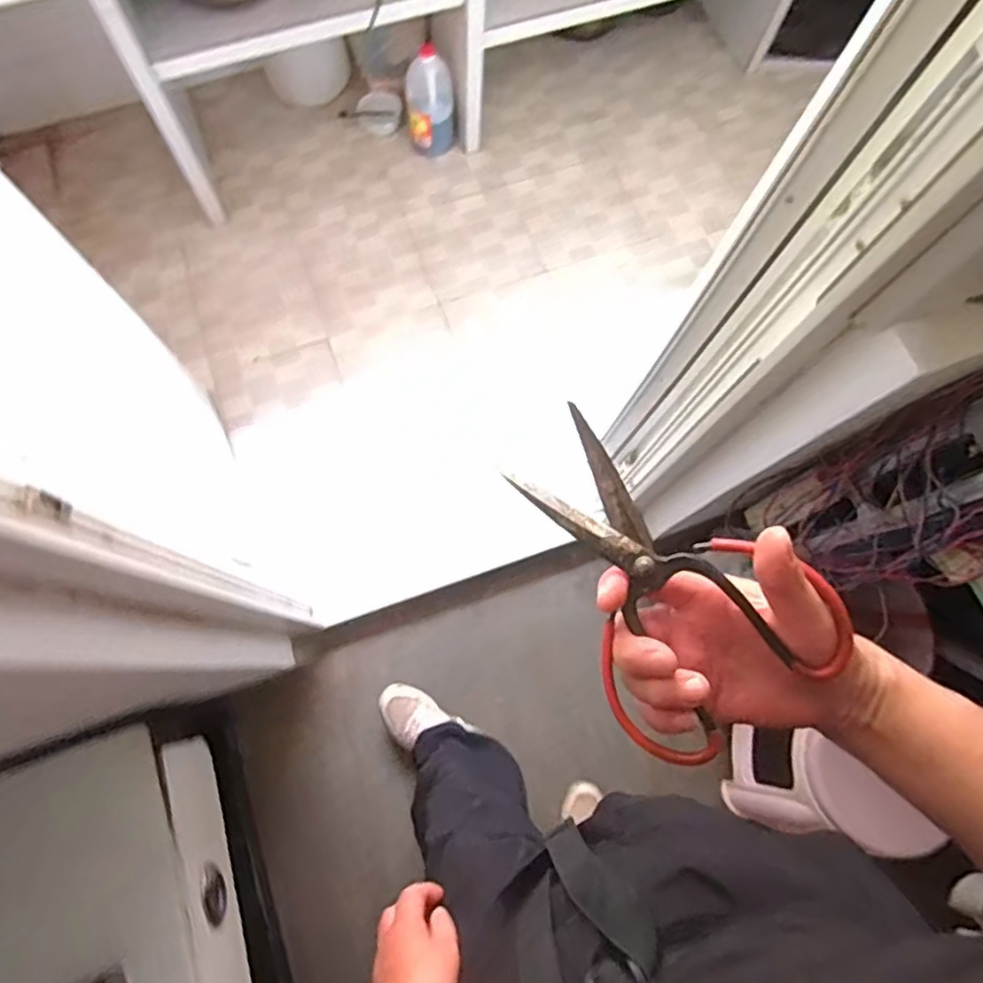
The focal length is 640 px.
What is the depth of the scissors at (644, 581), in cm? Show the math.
Opposite edges: (569, 406), (849, 660)
Real size across the view ≈ 21.3 cm
Size in the image = sqrt((849 - 569)^2 + (660 - 406)^2) = 378 px
Distance = focal length * real size / size in the image = 640 * 21.3 / 378 = 36.1 cm
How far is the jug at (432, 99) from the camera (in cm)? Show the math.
Opposite edges: (426, 41), (432, 157)
Real size across the view ≈ 30.6 cm
Size in the image = sqrt((432 - 426)^2 + (157 - 41)^2) = 116 px
Distance = focal length * real size / size in the image = 640 * 30.6 / 116 = 168.8 cm
